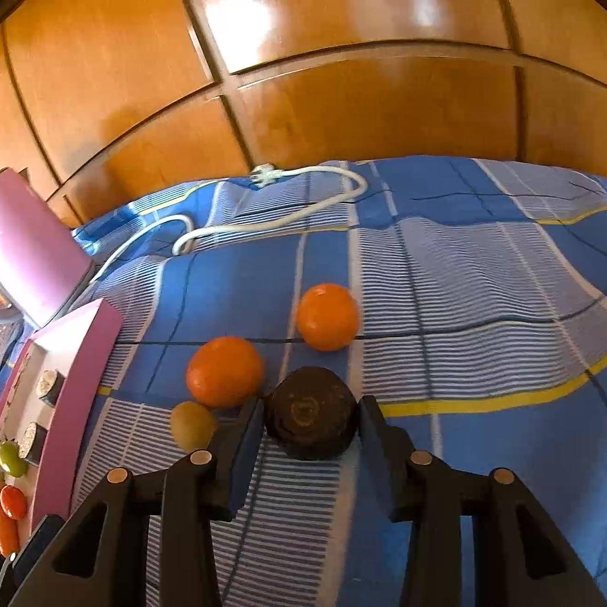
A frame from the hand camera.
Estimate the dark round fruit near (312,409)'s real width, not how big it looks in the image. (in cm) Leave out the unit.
3.8

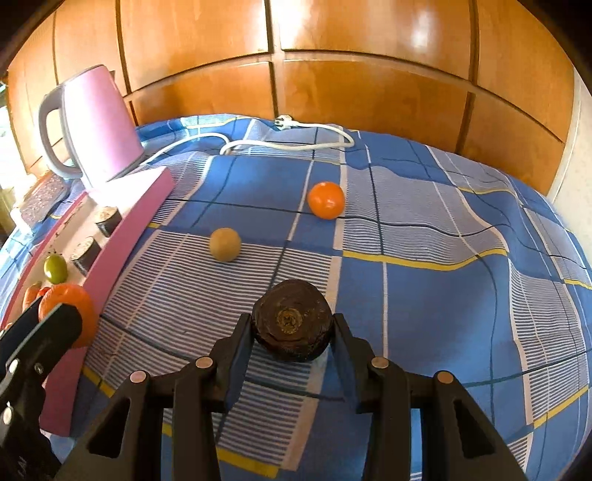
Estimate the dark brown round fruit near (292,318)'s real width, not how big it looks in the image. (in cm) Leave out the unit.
3.9

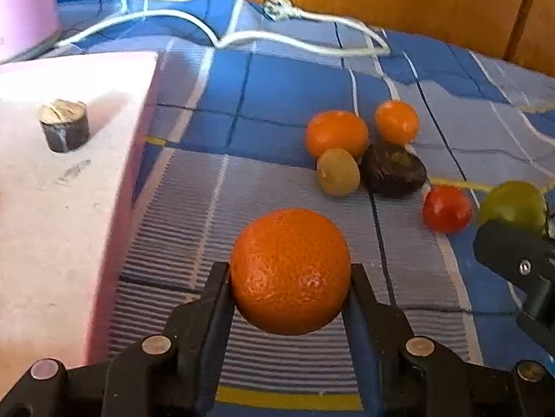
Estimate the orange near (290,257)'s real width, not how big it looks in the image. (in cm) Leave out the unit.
3.4

